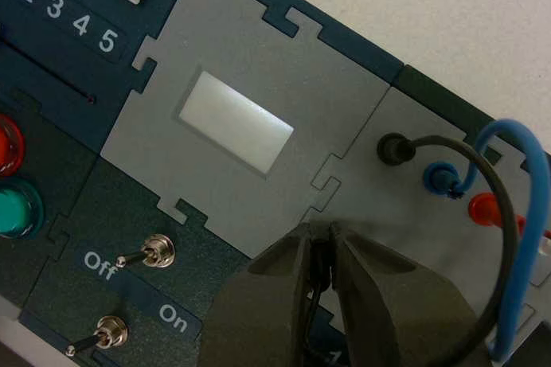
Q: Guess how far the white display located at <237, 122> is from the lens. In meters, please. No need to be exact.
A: That's 0.15 meters.
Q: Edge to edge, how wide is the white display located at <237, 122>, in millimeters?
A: 24 millimeters or so.
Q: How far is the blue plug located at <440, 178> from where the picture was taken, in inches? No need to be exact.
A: The depth is 5 inches.
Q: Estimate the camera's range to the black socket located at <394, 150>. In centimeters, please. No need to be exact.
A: 14 centimeters, roughly.
